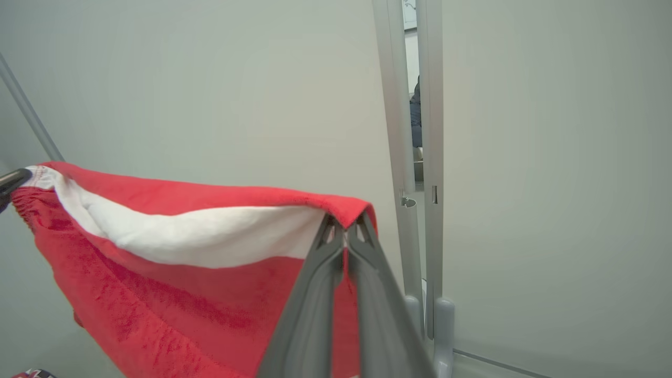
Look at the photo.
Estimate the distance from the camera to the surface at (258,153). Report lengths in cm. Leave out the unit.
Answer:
52.7
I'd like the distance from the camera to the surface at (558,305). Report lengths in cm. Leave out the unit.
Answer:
45.4
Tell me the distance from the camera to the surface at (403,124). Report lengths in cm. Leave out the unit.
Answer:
41.4
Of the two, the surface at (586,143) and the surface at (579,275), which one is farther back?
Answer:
surface at (579,275)
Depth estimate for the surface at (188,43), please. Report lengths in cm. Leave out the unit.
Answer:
46.2
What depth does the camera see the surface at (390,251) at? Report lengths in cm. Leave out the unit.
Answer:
53.3
